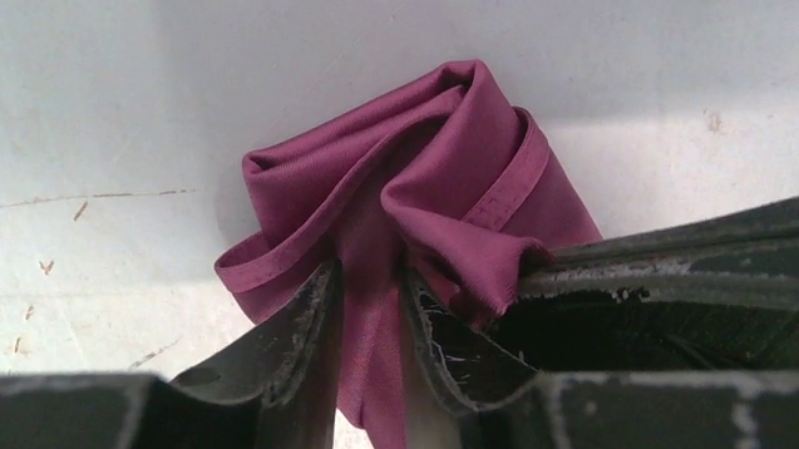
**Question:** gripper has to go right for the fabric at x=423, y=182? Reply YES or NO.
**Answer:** YES

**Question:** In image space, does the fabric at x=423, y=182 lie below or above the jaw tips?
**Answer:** above

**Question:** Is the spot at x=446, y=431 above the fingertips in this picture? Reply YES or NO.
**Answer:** NO

